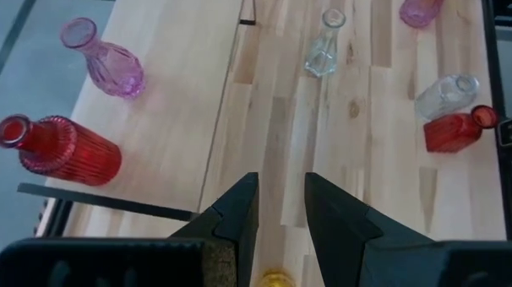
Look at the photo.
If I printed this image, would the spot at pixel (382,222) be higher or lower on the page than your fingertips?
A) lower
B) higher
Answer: A
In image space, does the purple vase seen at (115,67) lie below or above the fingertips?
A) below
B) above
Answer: B
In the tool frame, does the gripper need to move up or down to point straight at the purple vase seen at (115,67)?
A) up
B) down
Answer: A
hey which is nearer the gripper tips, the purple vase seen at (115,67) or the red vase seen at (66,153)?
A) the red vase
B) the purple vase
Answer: A
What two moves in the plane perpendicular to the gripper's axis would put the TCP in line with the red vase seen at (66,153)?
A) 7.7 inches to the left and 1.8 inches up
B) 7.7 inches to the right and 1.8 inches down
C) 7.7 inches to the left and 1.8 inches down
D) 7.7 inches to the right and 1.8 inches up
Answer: C
